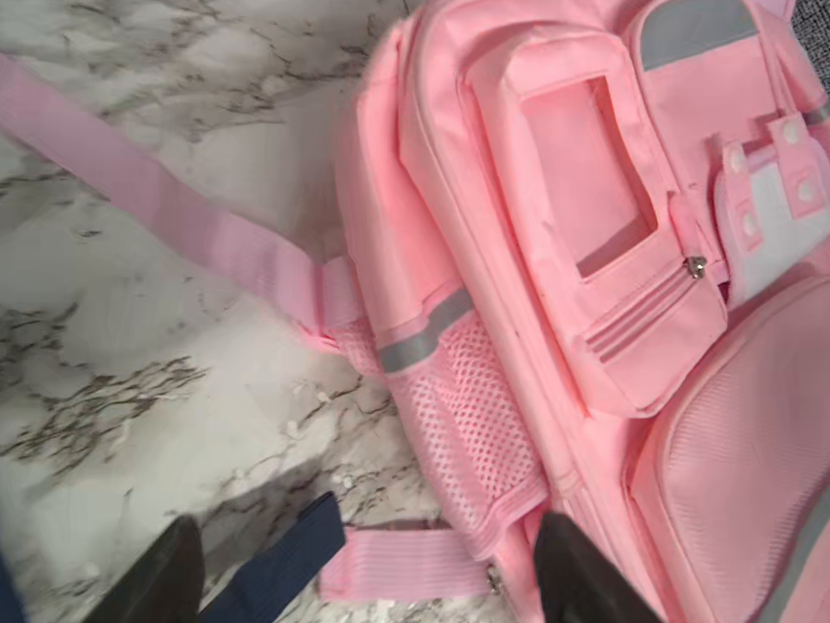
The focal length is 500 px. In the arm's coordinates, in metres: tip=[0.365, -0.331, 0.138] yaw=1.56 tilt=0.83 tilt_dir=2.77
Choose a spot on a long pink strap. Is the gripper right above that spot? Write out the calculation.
Long pink strap: pixel (20, 110)
Going straight down, the gripper lands at: (250, 467)
Error right in the picture ≈ -0.099 m
Error up in the picture ≈ 0.128 m
Picture right, in the arm's axes = (cos(yaw), sin(yaw)) = (cos(1.56), sin(1.56)) = (0.011, 1.000)
Picture up, in the arm's axes = (-sin(yaw), cos(yaw)) = (-1.000, 0.011)
Move = error right × picture right + error up × picture up = -0.099 × (0.011, 1.000) + 0.128 × (-1.000, 0.011) = (-0.129, -0.098) m
Goal = tip + move = (0.365, -0.331) + (-0.129, -0.098) = (0.236, -0.429) m
Distance to move = √((-0.129)² + (-0.098)²) = 0.162 m
Lined up (within 0.02 m)? 0.162 ≥ 0.02, so no
